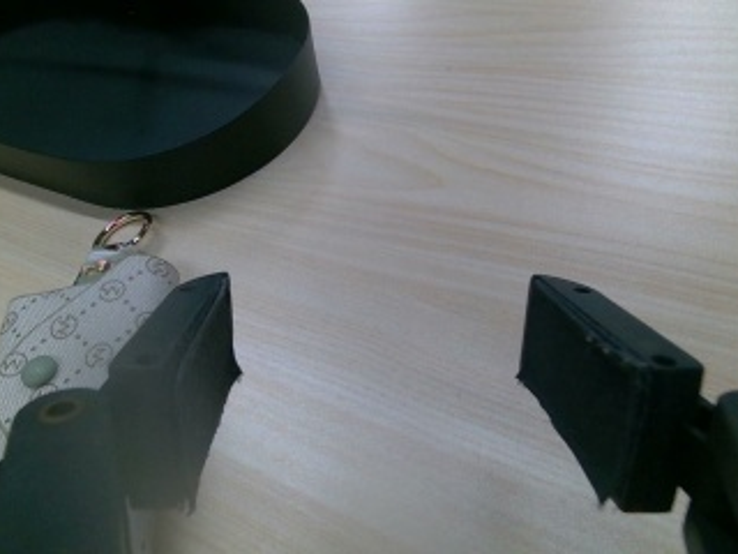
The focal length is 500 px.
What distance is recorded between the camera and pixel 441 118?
0.773ft

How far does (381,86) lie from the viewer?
0.838ft

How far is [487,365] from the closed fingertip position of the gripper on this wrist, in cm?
6.7

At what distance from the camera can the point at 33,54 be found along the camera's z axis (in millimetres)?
319

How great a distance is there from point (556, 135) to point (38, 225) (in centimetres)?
23.9

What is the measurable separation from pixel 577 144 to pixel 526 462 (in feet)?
0.447

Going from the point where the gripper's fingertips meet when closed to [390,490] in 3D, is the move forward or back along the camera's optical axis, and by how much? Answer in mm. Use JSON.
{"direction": "forward", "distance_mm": 32}

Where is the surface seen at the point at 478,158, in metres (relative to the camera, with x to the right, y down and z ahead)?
(0.046, -0.051, 0.218)

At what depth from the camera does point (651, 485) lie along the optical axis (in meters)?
0.073

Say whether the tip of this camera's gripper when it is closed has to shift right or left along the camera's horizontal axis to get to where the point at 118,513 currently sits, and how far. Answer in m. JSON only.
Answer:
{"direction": "left", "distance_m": 0.025}

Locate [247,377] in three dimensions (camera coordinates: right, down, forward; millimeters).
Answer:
(-42, 34, 170)

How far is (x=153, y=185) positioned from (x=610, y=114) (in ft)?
0.658

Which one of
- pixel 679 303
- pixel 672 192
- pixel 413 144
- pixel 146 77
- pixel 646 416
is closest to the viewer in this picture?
pixel 646 416

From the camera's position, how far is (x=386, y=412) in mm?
158

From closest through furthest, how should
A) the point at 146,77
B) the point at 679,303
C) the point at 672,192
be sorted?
the point at 679,303 → the point at 672,192 → the point at 146,77

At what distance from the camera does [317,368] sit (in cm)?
16.9

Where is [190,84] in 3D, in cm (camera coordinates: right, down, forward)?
(-9.9, -10.7, 27.1)

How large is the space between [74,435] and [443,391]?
0.120 meters

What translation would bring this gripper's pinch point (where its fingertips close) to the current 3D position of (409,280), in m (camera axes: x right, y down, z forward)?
(0.014, -0.005, 0.073)

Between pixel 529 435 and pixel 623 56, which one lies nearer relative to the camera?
pixel 529 435

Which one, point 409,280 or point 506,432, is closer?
point 506,432

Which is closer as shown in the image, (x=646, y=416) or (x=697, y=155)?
(x=646, y=416)

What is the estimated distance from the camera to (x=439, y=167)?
0.218 m

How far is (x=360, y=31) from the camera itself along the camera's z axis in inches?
11.35

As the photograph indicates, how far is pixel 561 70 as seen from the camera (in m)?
0.246

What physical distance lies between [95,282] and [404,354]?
0.357 feet

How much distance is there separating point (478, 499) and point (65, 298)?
5.88 inches
